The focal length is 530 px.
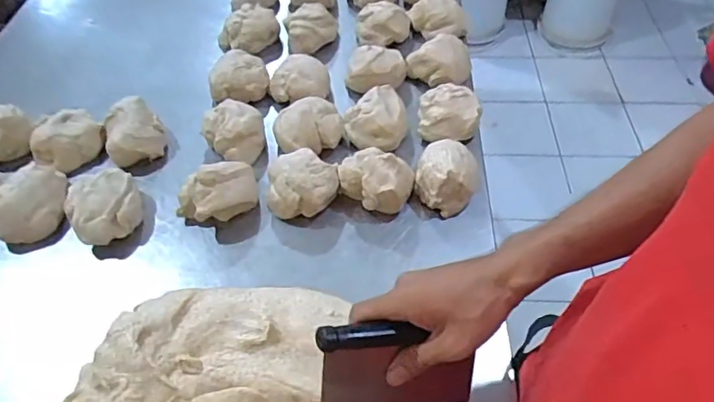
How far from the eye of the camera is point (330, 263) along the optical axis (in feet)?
2.203

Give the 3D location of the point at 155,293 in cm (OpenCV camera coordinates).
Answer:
(-24.9, 11.5, 65.6)

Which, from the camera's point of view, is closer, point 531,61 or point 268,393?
point 268,393

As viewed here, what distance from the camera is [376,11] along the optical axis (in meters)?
0.920

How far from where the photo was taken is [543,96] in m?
1.978

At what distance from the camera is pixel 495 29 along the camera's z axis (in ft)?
6.781

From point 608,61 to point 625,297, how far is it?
6.675ft

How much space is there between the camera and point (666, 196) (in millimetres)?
406

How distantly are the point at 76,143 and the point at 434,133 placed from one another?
0.510 m

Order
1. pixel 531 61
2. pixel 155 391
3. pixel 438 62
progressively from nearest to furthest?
1. pixel 155 391
2. pixel 438 62
3. pixel 531 61

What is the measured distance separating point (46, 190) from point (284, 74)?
0.371 m

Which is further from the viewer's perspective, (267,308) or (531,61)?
(531,61)

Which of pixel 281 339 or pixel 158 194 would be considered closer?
pixel 281 339

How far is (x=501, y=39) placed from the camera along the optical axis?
6.834 feet

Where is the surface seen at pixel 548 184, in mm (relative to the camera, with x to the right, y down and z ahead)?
(636, -54, 1762)

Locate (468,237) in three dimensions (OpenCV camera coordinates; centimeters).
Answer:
(14.5, 4.7, 68.9)

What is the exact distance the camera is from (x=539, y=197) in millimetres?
1721

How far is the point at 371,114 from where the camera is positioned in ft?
2.523

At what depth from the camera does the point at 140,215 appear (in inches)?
27.51

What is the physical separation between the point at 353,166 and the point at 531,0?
183.9cm

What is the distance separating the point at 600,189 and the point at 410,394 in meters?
0.242

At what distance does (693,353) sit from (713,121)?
0.253 meters

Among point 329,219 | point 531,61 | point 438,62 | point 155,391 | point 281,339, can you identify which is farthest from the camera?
point 531,61
